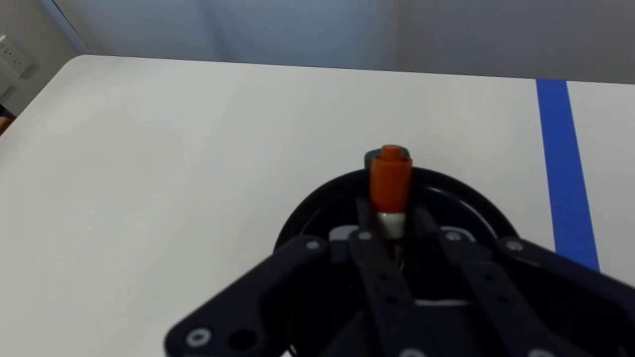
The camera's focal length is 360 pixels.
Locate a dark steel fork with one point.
No dark steel fork in this image.
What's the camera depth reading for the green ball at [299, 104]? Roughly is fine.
Not in view.
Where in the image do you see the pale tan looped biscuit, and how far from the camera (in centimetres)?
Pale tan looped biscuit not found.
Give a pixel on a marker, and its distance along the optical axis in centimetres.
[391, 184], 15 centimetres
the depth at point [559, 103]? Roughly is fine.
30 centimetres.
